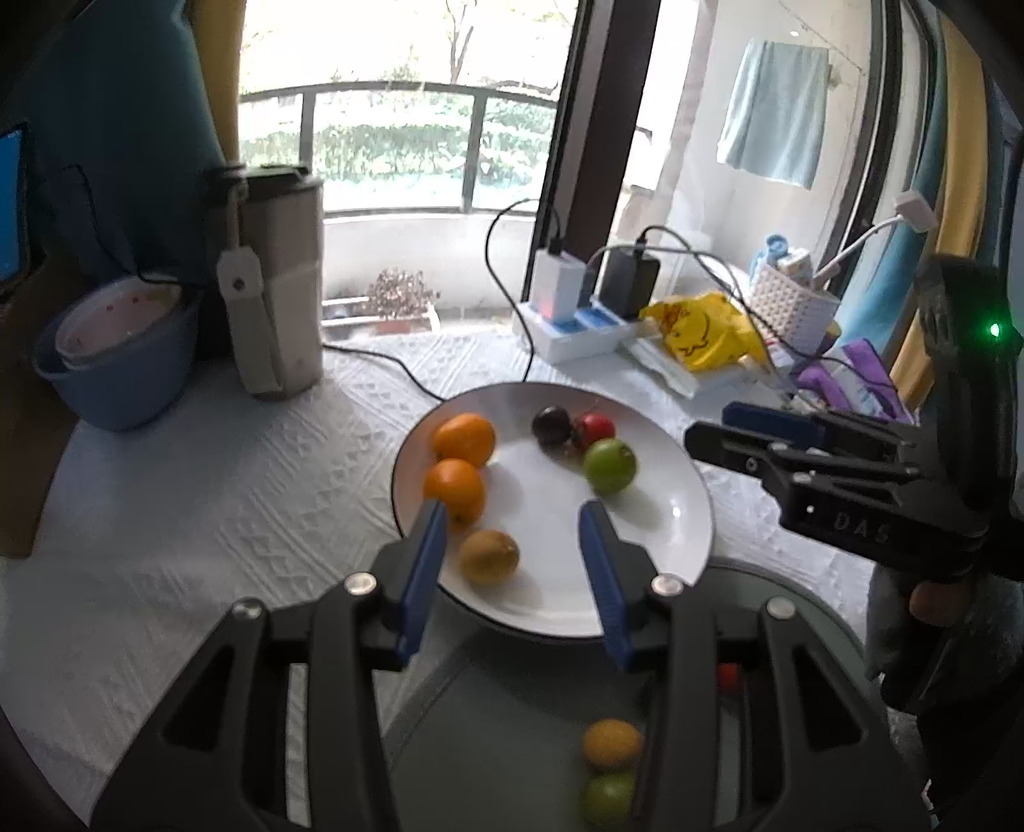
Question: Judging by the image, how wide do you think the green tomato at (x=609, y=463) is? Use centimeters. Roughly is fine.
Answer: 3 cm or so.

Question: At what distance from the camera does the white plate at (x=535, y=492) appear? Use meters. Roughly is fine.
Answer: About 0.23 m.

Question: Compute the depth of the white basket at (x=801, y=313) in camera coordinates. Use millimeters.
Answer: The camera is 350 mm from the white basket at (x=801, y=313).

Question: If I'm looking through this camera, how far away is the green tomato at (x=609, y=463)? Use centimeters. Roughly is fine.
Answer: 22 cm from the camera.

